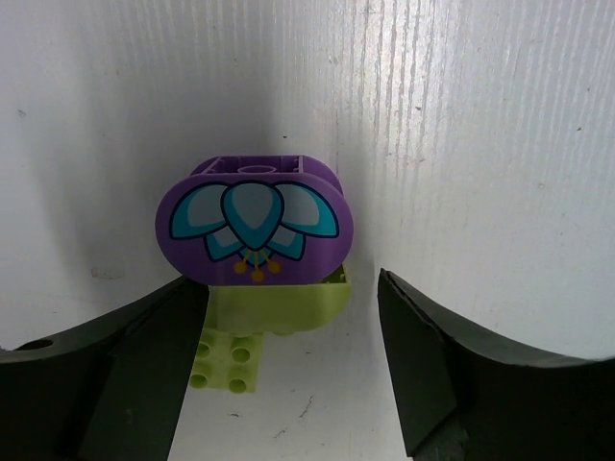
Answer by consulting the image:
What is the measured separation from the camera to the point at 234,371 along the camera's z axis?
0.15m

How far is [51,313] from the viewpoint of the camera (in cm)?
16.7

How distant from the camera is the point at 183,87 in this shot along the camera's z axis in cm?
13.2

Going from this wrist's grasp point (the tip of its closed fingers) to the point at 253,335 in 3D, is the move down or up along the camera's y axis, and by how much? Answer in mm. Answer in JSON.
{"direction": "down", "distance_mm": 23}

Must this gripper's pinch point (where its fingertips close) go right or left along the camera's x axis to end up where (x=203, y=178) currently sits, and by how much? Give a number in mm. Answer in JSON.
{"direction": "left", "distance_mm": 25}

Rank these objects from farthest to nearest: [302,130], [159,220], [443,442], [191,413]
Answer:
[191,413]
[302,130]
[159,220]
[443,442]

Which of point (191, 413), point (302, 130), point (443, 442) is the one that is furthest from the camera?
point (191, 413)

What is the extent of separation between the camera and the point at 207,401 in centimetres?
18.8

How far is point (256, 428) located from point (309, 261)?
12.0 cm

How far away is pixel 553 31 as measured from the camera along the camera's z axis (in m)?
0.13

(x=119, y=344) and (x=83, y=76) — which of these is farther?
(x=83, y=76)

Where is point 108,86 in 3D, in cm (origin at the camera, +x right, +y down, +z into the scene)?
(-7.1, -5.3, 13.2)

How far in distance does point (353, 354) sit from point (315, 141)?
10.1 centimetres

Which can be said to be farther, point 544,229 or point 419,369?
point 544,229

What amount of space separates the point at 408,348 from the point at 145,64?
0.13m

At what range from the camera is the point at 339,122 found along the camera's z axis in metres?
0.14

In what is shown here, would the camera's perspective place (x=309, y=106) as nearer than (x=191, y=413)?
Yes

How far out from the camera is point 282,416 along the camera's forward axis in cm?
19.2

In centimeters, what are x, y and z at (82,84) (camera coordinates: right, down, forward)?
(-8.0, -5.4, 13.1)

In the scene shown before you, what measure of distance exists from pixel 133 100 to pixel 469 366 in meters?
0.13

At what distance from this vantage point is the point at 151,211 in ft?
0.49

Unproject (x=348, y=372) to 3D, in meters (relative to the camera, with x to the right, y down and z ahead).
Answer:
(0.020, 0.066, 0.182)

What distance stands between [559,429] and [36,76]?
0.17 metres

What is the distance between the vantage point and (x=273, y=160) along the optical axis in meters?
0.14

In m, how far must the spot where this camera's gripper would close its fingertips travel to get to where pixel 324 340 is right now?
0.04

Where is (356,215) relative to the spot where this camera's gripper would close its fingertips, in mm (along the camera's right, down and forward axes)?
(26, -25, 2)

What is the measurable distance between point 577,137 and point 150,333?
16.2cm
